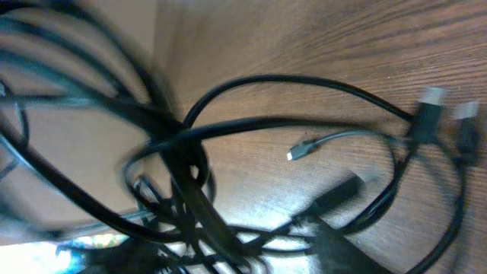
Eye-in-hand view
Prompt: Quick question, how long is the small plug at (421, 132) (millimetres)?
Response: The longest side of the small plug at (421, 132) is approximately 34 mm.

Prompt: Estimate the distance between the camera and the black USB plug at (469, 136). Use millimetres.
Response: Looking through the camera, the black USB plug at (469, 136) is about 130 mm away.

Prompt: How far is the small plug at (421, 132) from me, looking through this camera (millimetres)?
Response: From where the picture was taken, the small plug at (421, 132) is about 148 mm away.

